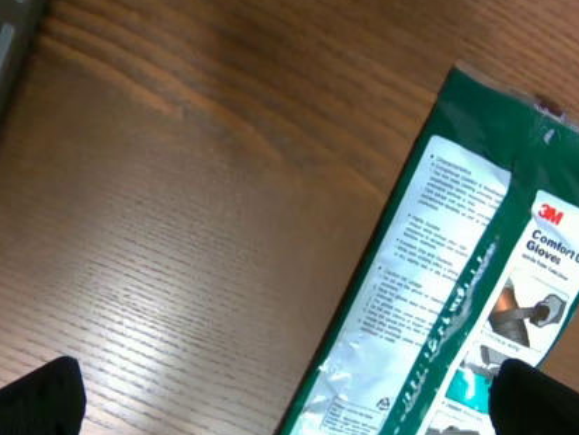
Prompt: Depth to pixel 359,366, please. Answer in m. Use a full sentence.
Response: The depth of pixel 359,366 is 0.261 meters.

Prompt: Give me the depth of pixel 236,424. Answer in m. Use a full sentence.
Response: The depth of pixel 236,424 is 0.269 meters.

Prompt: How far from the camera would you say pixel 576,16 is, in m? Use a full sentence.
Response: The estimated depth of pixel 576,16 from the camera is 0.263 meters.

Prompt: What's the camera depth reading for pixel 403,166, in m? Use a full sentence.
Response: From the lens, pixel 403,166 is about 0.261 meters away.

Prompt: Camera distance of pixel 82,118, in m? Use a full sentence.
Response: Pixel 82,118 is at a depth of 0.238 meters.

